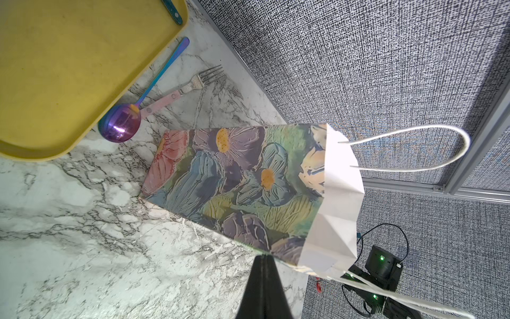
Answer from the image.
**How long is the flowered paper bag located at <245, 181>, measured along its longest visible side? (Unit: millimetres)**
305

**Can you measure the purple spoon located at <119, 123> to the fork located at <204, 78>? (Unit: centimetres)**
17.4

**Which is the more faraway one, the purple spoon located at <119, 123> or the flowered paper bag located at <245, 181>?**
purple spoon

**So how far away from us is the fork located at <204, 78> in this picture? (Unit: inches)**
13.8

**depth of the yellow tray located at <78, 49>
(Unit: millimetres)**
212

